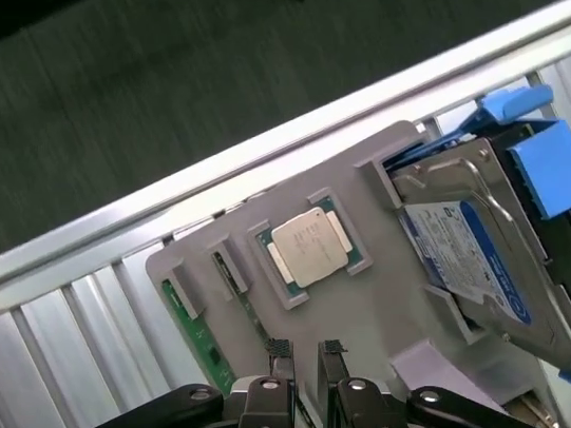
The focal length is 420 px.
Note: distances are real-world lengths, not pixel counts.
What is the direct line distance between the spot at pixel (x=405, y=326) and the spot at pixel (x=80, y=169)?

107.1 cm.

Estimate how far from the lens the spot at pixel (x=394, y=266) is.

28.2 cm.

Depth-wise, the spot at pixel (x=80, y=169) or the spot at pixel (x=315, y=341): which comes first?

The spot at pixel (x=315, y=341).

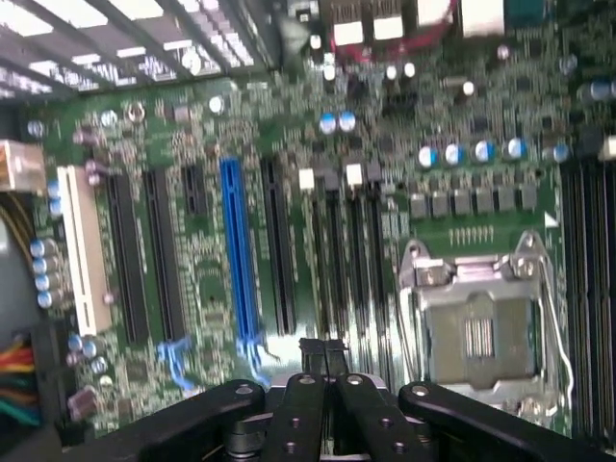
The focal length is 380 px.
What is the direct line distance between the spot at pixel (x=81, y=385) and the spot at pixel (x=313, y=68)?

21.4 cm.

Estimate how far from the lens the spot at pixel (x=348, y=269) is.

19.2 cm.

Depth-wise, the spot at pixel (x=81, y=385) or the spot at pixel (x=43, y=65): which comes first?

The spot at pixel (x=43, y=65).

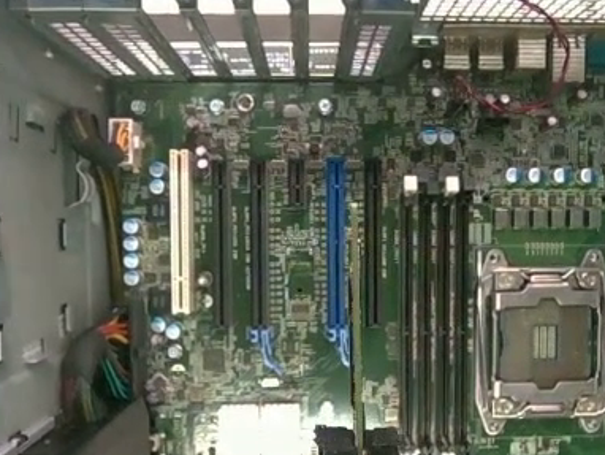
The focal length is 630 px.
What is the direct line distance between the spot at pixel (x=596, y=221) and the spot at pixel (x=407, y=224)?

10.4 cm.

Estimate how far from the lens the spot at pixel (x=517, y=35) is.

31.5 cm.

